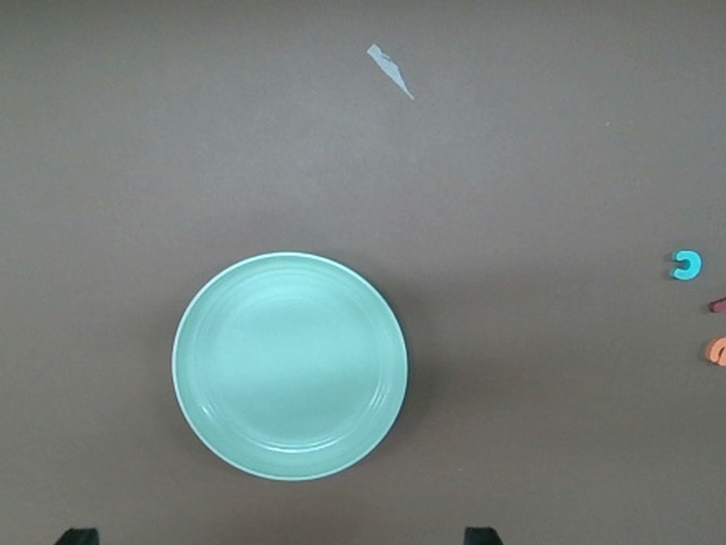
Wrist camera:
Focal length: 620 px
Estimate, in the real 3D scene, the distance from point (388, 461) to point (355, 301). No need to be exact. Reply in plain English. It's about 15cm.
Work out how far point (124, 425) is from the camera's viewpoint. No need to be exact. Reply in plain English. 54cm or so.
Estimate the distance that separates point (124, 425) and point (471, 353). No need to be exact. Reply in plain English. Close to 32cm.
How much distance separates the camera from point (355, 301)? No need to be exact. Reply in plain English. That's 52cm.
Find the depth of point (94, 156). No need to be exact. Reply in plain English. Maybe 51cm.
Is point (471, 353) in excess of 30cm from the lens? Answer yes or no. Yes
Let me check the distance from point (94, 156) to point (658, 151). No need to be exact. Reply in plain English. 47cm or so.
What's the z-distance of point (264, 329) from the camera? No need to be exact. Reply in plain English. Estimated at 53cm.
